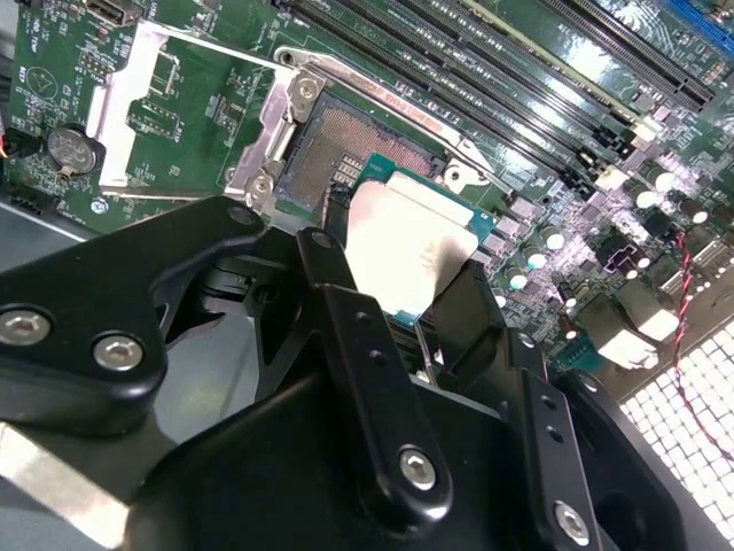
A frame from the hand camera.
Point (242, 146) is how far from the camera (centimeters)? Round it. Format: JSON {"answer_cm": 20}
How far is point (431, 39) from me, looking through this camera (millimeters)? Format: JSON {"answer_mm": 167}
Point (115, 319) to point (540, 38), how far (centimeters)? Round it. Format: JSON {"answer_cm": 17}
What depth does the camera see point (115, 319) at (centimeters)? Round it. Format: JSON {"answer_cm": 7}
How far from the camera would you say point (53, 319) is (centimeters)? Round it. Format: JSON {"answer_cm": 6}
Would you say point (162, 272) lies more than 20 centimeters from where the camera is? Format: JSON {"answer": false}
